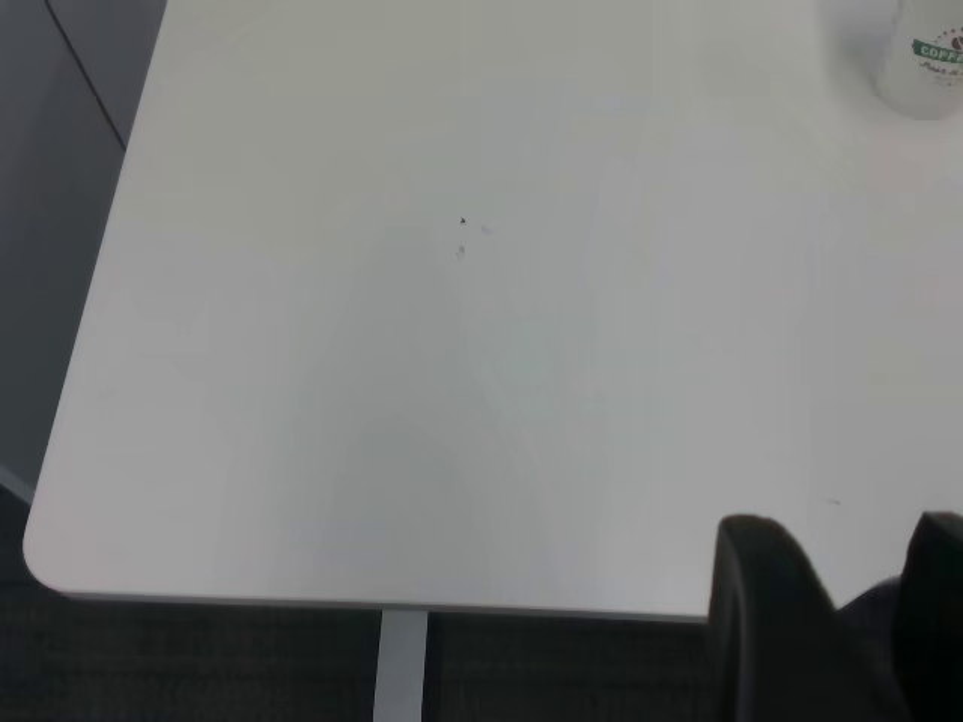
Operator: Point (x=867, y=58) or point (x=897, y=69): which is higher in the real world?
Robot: The one that's higher is point (x=897, y=69).
